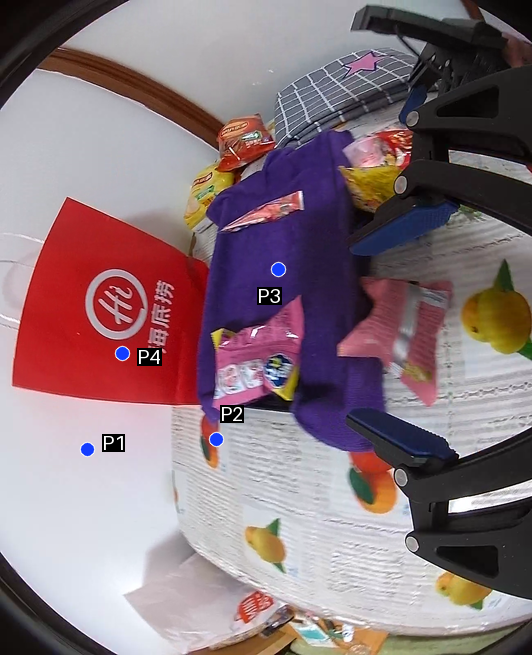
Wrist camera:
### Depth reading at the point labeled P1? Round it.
~27 cm

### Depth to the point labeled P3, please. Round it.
~30 cm

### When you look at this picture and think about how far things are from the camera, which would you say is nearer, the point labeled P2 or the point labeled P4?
The point labeled P4

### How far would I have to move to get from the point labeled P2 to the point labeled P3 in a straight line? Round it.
~24 cm

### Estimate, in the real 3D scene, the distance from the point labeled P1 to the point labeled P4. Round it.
~19 cm

